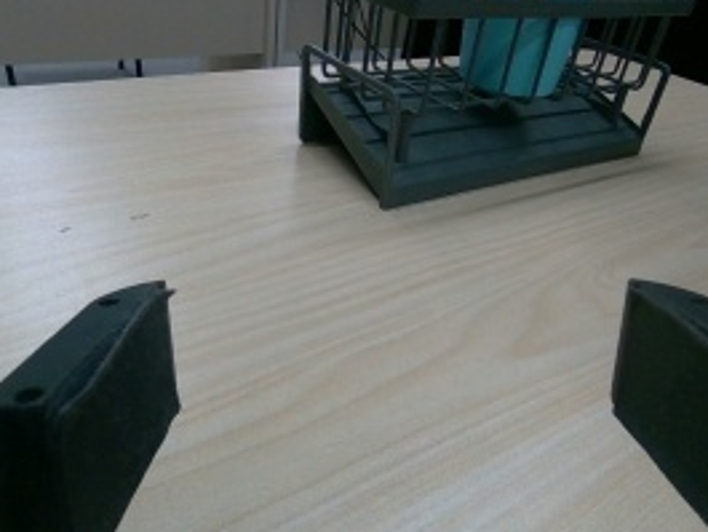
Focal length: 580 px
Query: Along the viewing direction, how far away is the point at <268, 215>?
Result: 297 millimetres
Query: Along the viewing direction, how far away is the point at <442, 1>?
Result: 280 millimetres
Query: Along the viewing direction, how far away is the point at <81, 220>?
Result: 270 millimetres
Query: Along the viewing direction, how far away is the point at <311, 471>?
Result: 172 millimetres
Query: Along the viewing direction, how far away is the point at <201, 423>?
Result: 181 millimetres
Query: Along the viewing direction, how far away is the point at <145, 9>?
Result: 1406 millimetres
